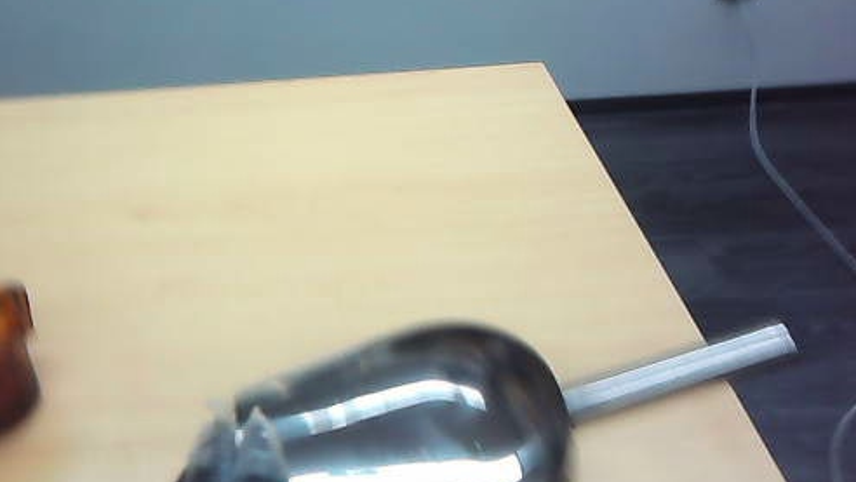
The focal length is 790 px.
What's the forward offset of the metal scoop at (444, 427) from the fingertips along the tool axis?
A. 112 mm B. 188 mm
B
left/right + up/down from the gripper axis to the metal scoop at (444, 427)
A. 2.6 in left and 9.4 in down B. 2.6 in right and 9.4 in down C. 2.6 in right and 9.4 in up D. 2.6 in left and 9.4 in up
B
